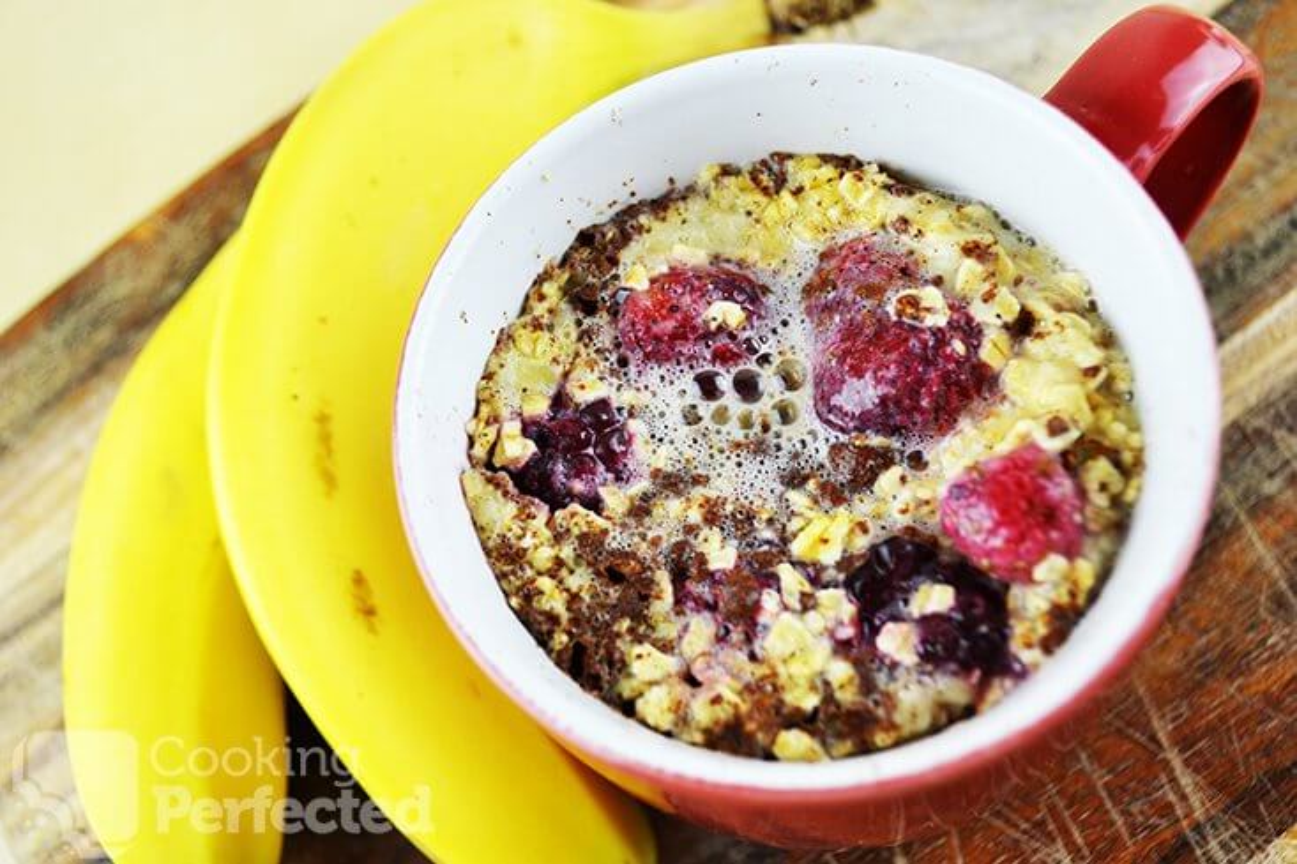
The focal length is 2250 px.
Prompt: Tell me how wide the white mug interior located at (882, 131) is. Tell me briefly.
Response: Something like 9.8 cm.

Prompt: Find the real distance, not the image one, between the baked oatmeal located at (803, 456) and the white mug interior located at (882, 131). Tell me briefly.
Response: Straight line: 4.4 cm.

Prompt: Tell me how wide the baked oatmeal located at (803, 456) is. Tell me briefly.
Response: I'd estimate 8.1 cm.

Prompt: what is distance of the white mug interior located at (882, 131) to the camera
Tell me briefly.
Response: Its depth is about 28.7 cm.

